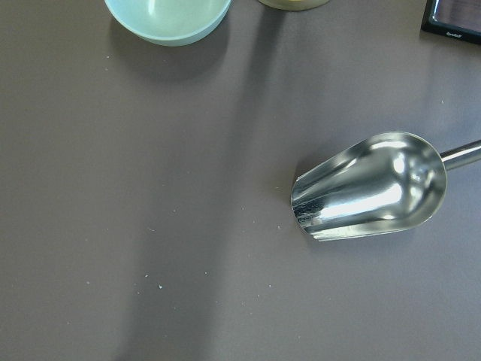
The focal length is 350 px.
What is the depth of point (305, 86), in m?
0.382
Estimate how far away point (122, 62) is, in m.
0.390
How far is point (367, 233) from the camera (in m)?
0.346
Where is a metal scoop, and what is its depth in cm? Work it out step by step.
Pixel: (383, 186)
Edge pixels: (380, 134), (394, 231)
Size in pixels = sqrt((394 - 380)^2 + (231 - 134)^2) = 98 px
Real size ≈ 9.6 cm
Distance from the camera = focal length * real size / size in pixels = 350 * 9.6 / 98 = 34.3 cm
